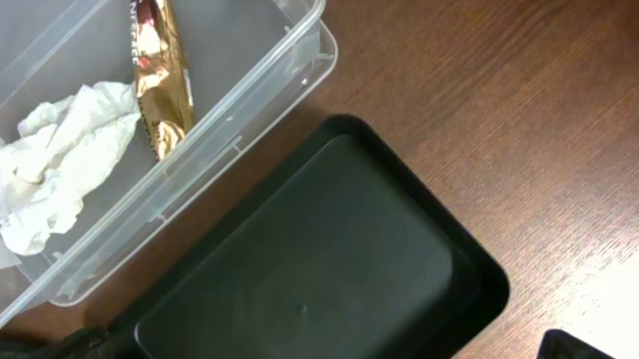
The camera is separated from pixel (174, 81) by 34.1 cm.
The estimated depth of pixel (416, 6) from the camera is 36.4 cm.
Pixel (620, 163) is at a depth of 34.4 cm.
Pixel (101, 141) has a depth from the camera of 33.6 cm.
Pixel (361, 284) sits 35.7 cm from the camera.
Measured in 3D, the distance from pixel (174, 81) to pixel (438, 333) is 28.6 cm.
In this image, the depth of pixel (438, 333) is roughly 35.1 cm.
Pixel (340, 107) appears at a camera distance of 36.5 cm.
